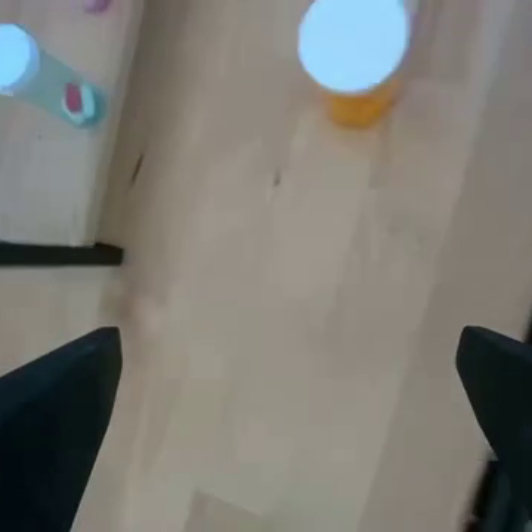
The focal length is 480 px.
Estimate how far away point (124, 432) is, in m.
0.297
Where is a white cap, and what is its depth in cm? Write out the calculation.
Pixel: (353, 30)
Edges: (299, 47), (407, 47)
Size in the image = 407 - 299 = 108 px
Physical size ≈ 4.4 cm
Depth = focal length * physical size / size in the image = 480 * 4.4 / 108 = 19.6 cm
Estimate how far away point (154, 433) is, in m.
0.292
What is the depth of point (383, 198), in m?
0.262
